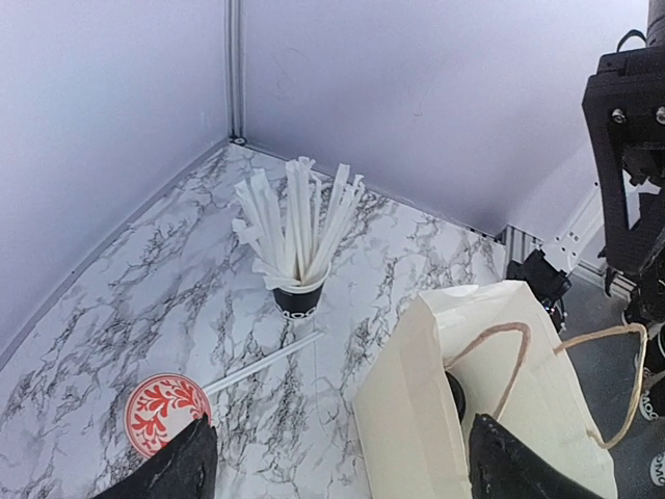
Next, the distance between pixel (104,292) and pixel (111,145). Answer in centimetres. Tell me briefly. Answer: Roughly 26.8cm.
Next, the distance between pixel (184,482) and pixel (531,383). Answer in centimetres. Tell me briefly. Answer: Roughly 29.2cm.
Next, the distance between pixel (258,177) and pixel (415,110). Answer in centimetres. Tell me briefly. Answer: Roughly 43.8cm.
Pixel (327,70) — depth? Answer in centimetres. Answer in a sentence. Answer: I'd estimate 68.4cm.
